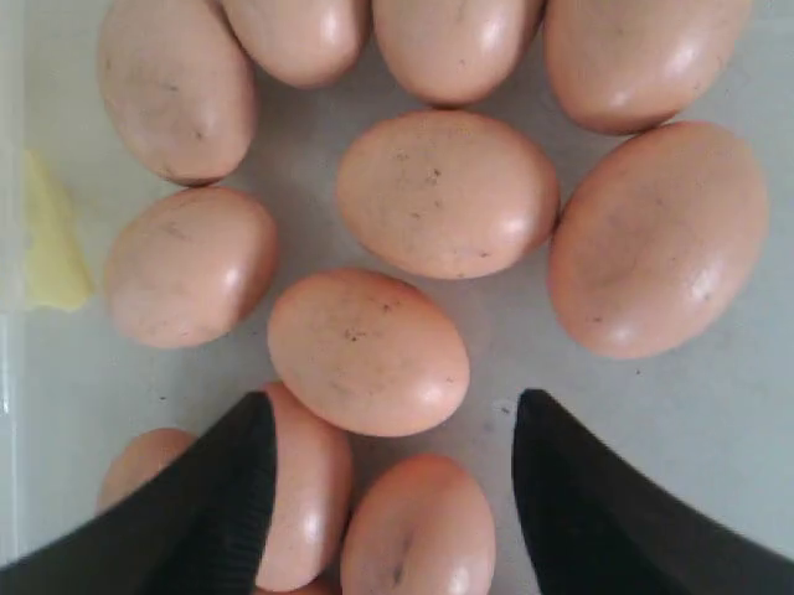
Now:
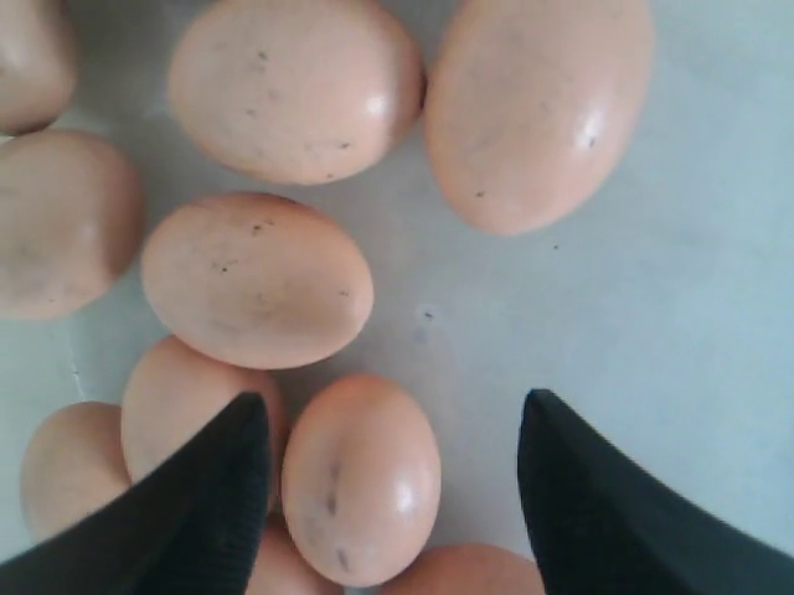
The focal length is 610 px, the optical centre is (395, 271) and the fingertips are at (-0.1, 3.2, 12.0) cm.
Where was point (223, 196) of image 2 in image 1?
[359, 274]
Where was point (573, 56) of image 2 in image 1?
[704, 224]
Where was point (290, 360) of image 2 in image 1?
[386, 429]
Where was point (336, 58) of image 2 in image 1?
[495, 186]
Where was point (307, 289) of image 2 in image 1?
[421, 370]
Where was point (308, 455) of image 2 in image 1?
[381, 523]
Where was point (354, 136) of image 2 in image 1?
[493, 249]
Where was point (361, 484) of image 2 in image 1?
[427, 560]
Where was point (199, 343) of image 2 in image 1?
[307, 398]
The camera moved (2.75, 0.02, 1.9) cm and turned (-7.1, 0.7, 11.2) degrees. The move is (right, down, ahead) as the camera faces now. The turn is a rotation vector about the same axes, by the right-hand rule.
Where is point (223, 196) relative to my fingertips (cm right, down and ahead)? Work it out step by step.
Same point in image 1: (359, 274)
Lens distortion: small
With the camera's turn undone = (359, 274) rotated by (7.1, -0.7, -11.2) degrees = (345, 206)
Disparity in x = 345 − 223 = 122 px
Pixels from centre = 345 − 395 = -50 px
Depth = (focal length × move right − pixels from centre × move ahead) ÷ disparity = (610 × 2.75 − (-50) × 1.9) ÷ 122 = (1677.5 − (-95)) ÷ 122 = 1772.5 ÷ 122 = 14.5 cm
Right of the camera = (x − centre x) × depth ÷ focal length = (223 − 395) × 14.5 ÷ 610 = -4.1 cm
Down from the camera = (y − centre y) × depth ÷ focal length = (196 − 271) × 14.5 ÷ 610 = -1.8 cm
Offset = (right, down, depth) − fingertips = (-4.1, -1.8, 14.5) − (-0.1, 3.2, 12.0) = (-4.0, -5.0, 2.5) cm
Between the fingers? no
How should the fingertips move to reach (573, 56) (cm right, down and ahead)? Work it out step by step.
Same point in image 1: (704, 224)
Lens distortion: small
With the camera's turn undone = (704, 224) rotated by (7.1, -0.7, -11.2) degrees = (679, 88)
Disparity in x = 679 − 573 = 106 px
Pixels from centre = 679 − 395 = 284 px
Depth = (focal length × move right − pixels from centre × move ahead) ÷ disparity = (610 × 2.75 − 284 × 1.9) ÷ 106 = (1677.5 − 539.6) ÷ 106 = 1137.9 ÷ 106 = 10.7 cm
Right of the camera = (x − centre x) × depth ÷ focal length = (573 − 395) × 10.7 ÷ 610 = 3.1 cm
Down from the camera = (y − centre y) × depth ÷ focal length = (56 − 271) × 10.7 ÷ 610 = -3.8 cm
Offset = (right, down, depth) − fingertips = (3.1, -3.8, 10.7) − (-0.1, 3.2, 12.0) = (3.2, -7.0, -1.3) cm
Between the fingers? no
